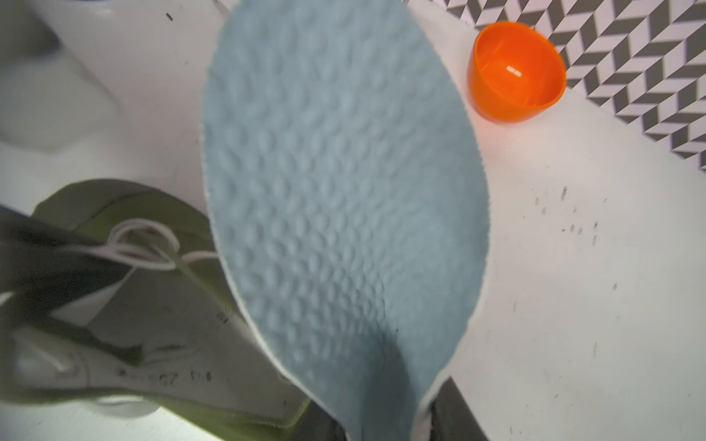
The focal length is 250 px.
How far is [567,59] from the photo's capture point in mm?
336

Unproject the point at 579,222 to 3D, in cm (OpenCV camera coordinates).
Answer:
(27.8, -0.5, 31.2)

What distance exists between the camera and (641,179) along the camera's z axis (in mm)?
344

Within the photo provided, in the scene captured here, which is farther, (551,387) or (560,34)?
(560,34)

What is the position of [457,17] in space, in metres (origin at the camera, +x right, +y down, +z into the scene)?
(0.144, -0.285, 0.360)

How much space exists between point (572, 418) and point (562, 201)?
22.5 centimetres

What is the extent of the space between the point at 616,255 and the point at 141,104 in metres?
0.568

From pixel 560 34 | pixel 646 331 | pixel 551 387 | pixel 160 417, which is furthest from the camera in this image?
pixel 560 34

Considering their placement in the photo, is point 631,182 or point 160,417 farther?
point 631,182

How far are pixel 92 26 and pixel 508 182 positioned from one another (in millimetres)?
505

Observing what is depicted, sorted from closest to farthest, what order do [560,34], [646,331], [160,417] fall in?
1. [160,417]
2. [646,331]
3. [560,34]

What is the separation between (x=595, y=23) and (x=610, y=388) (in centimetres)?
39.4

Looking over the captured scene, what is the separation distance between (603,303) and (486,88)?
27.0 cm

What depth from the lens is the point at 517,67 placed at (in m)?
0.336

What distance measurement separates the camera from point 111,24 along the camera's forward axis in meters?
0.275

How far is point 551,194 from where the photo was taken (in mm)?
316

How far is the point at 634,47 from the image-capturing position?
0.301m

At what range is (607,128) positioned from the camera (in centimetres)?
35.8

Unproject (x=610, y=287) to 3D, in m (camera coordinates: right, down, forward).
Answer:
(0.297, 0.067, 0.291)

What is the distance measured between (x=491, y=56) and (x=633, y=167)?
0.250m

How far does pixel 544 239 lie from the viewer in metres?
0.296

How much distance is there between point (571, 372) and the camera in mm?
255

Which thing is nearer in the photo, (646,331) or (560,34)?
(646,331)
